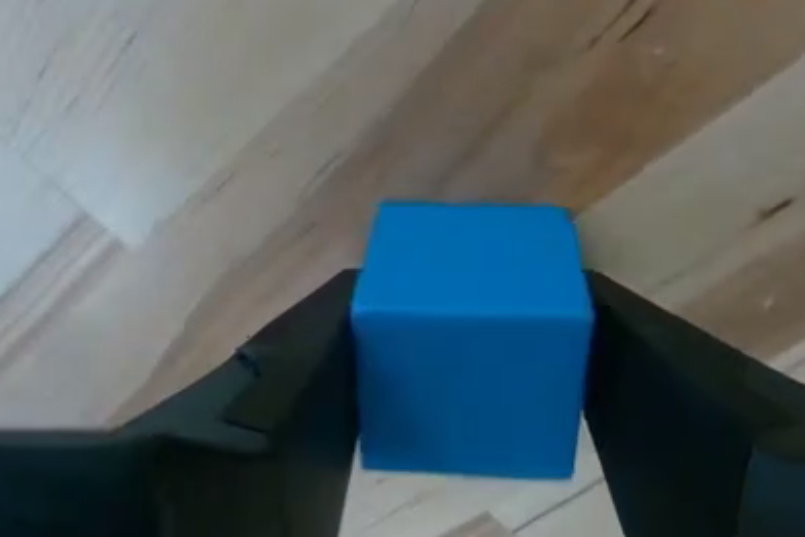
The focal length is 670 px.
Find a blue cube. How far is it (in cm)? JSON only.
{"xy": [472, 335], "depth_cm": 8.5}
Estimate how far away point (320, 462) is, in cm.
7.0
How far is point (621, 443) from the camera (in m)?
0.09
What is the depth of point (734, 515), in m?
0.06
